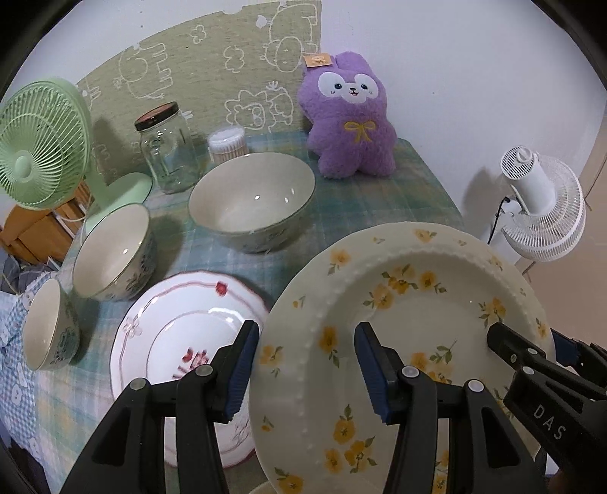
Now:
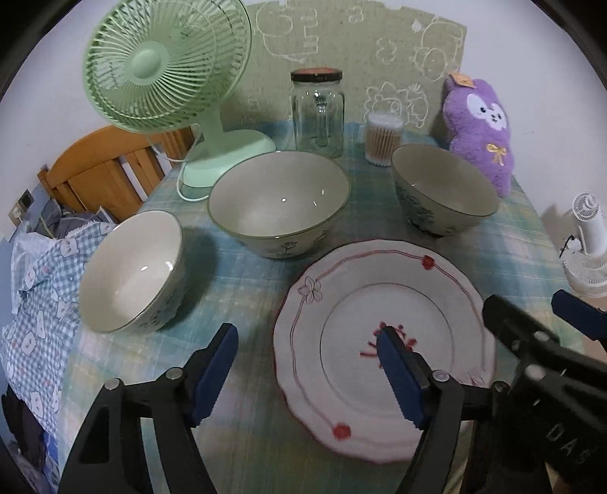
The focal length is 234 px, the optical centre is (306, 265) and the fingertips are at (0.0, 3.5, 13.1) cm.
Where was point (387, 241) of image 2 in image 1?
[186, 274]
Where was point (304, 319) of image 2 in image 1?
[129, 352]
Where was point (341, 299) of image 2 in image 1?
[159, 331]
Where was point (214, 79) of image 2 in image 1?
[69, 161]
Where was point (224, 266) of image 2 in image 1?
[103, 310]
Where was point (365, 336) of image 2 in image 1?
[177, 362]
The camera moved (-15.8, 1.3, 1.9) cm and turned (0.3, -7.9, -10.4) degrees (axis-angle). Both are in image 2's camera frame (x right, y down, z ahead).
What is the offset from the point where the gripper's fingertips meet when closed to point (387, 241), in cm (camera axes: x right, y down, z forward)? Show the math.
In image 1: (186, 274)
Lens distortion: too large to triangulate
Estimated depth ≈ 19.7 cm
Right of the camera ≈ 7.2 cm
Down from the camera ≈ -2.1 cm
Offset = (right, down, depth) - fingertips = (7.2, -2.1, 19.7) - (0.0, 3.5, 13.1) = (7.2, -5.6, 6.6) cm
Between the fingers? no
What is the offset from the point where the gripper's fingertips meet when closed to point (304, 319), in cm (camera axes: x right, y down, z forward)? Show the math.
In image 1: (129, 352)
Lens distortion: too large to triangulate
Estimated depth ≈ 17.1 cm
Right of the camera ≈ -0.1 cm
Down from the camera ≈ 4.1 cm
Offset = (right, down, depth) - fingertips = (-0.1, 4.1, 17.1) - (0.0, 3.5, 13.1) = (-0.1, 0.6, 4.0) cm
Between the fingers? no
